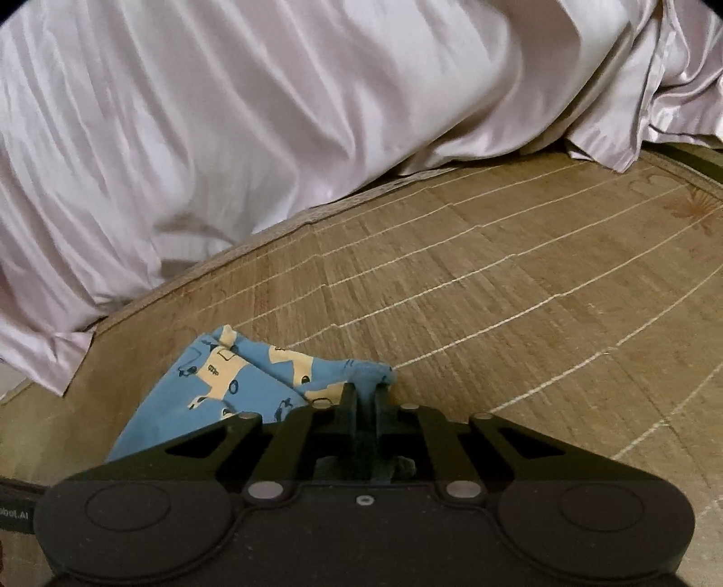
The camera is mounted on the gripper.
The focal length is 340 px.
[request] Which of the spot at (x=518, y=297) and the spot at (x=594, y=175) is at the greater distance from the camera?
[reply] I'd go with the spot at (x=594, y=175).
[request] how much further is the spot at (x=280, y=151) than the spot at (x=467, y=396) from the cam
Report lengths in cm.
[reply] Approximately 23.2 centimeters.
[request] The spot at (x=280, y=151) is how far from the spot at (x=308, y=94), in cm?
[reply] 9.1 centimeters or so.
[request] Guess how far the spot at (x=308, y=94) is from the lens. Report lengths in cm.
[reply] About 36.1 centimeters.
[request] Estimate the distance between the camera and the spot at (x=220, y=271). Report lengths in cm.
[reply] Close to 42.7 centimeters.
